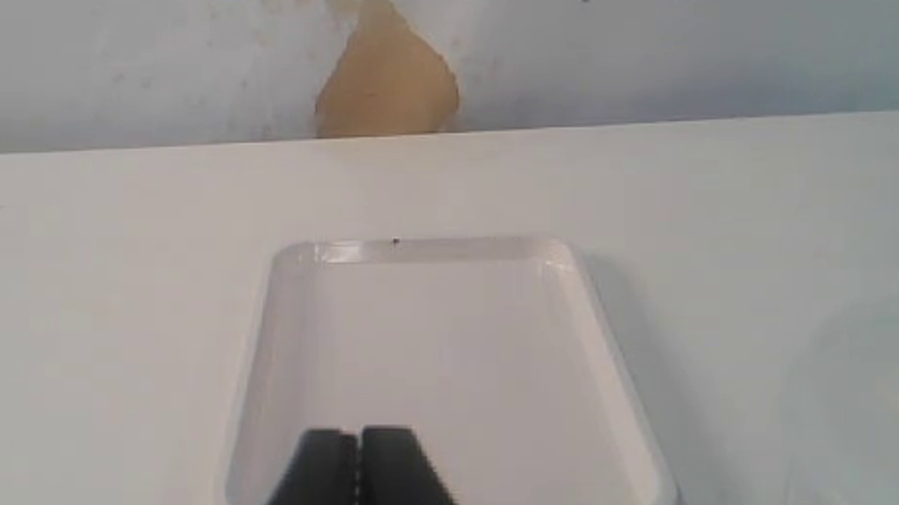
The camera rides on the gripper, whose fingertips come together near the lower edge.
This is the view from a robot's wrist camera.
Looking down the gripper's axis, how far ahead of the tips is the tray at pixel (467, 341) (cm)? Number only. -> 32.7
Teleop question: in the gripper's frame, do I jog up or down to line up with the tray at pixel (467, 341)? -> down
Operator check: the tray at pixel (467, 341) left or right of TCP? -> right
